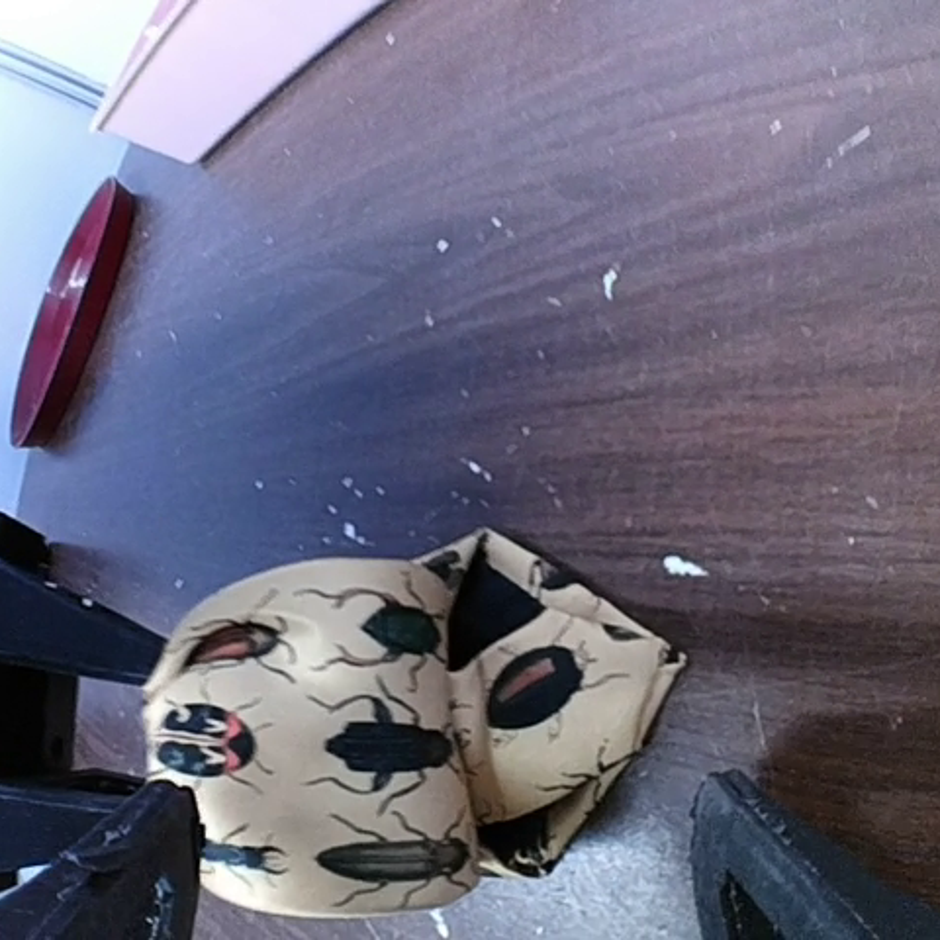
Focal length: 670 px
In this picture, the pink box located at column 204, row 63 is left of the gripper or right?
Answer:
left
How far should the fingers shift up or down, in the wrist frame, to be in line with the pink box? Measure in inches.
Answer:
6.8 up
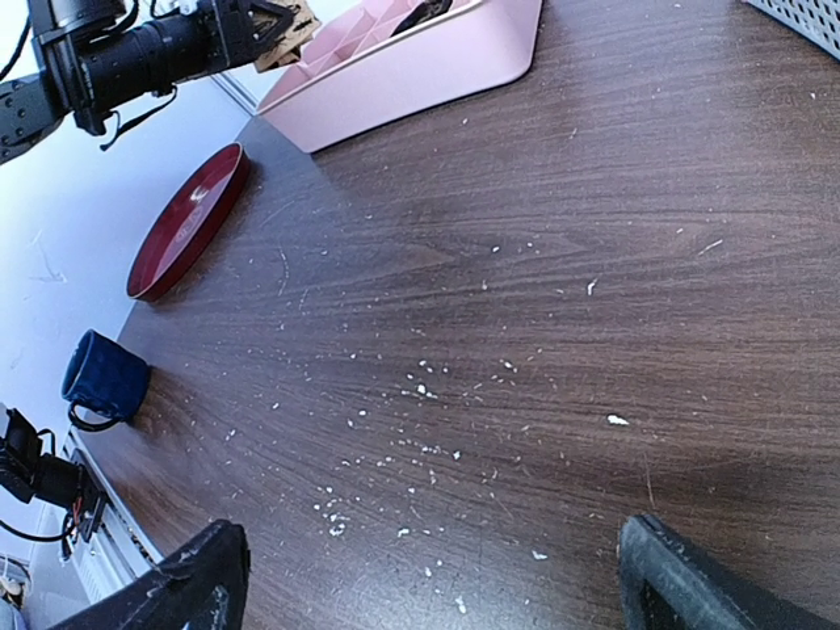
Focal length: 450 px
In this picture, the pink tray located at column 360, row 78 is left of the gripper or right?
Answer:
left
How far should the fingers shift up or down, in the wrist frame, to be in line with the pink tray located at column 360, row 78? Measure in inches.
Answer:
5.4 up
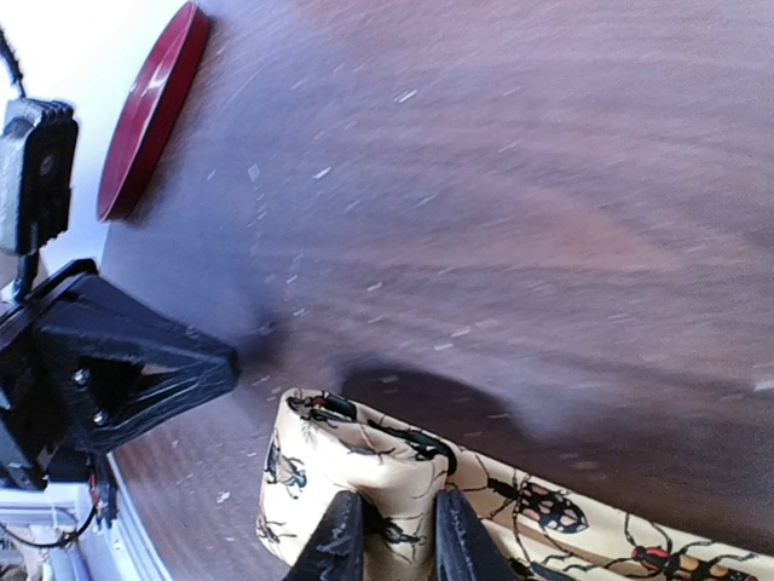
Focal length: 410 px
In this picture, the red plate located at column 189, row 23 is left of the gripper or right?
Answer:
left
How far should the fingers shift up or down, in the wrist frame, to be in line with the red plate? Measure in inches.
Answer:
8.1 up
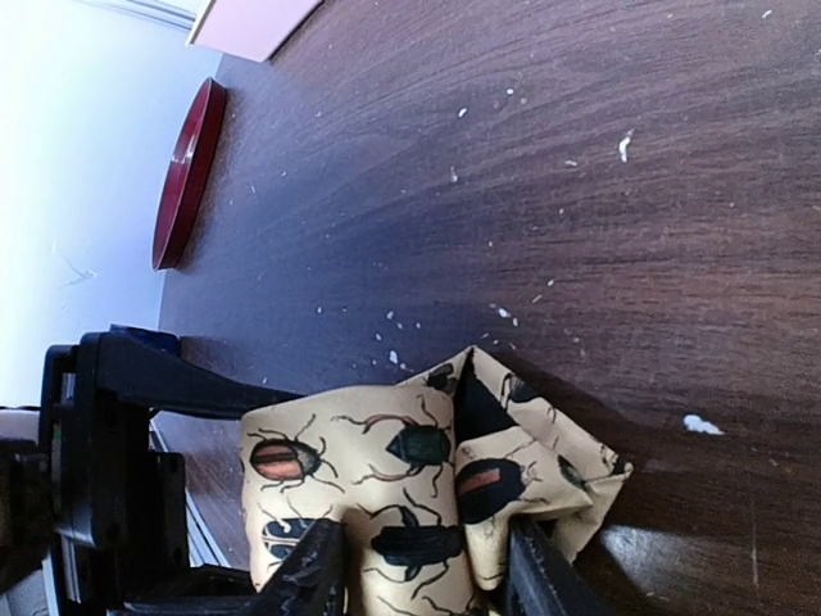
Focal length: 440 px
In this picture, the pink box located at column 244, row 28 is left of the gripper or right?
Answer:
left
How far should the fingers shift up or down, in the wrist frame, to be in line with the pink box? Measure in inches.
Answer:
7.4 up
